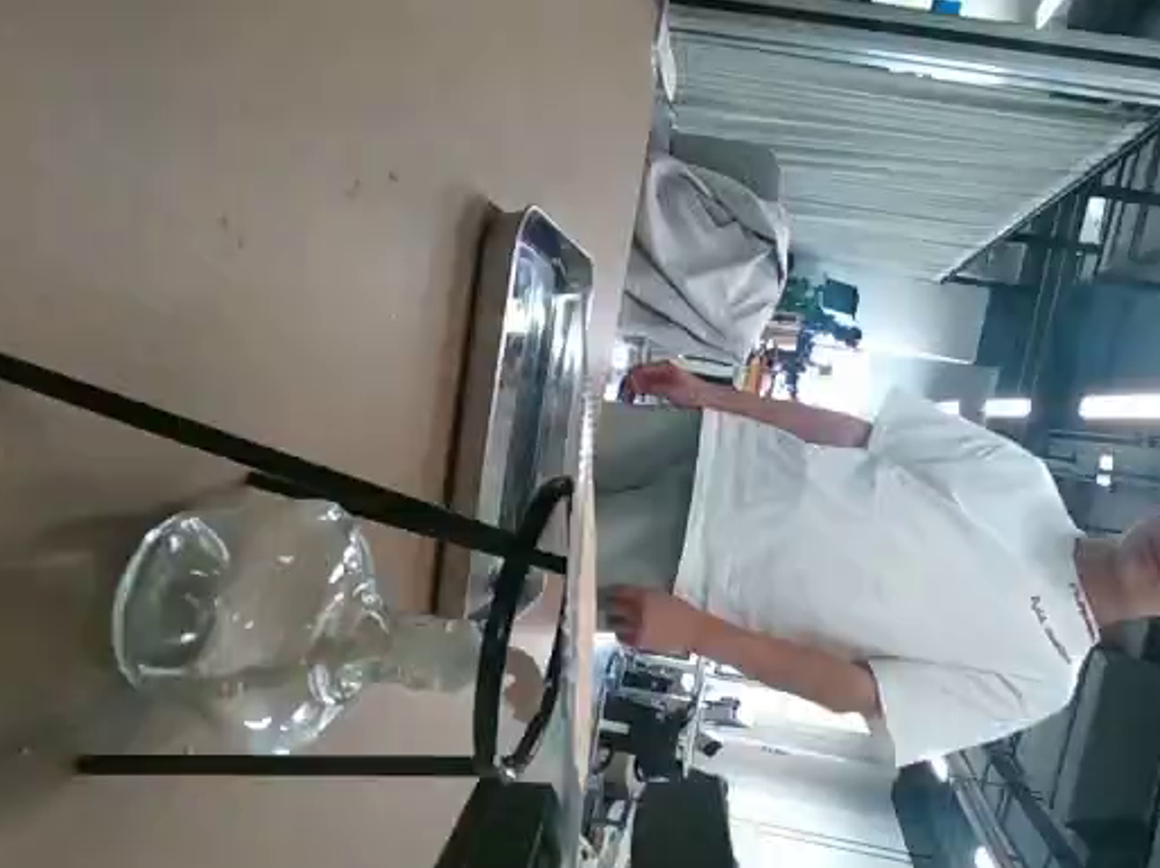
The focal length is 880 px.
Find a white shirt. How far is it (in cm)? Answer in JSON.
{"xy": [910, 554], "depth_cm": 121.8}
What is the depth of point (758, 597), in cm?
123.7
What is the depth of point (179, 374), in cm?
25.5
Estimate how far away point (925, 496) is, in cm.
123.4
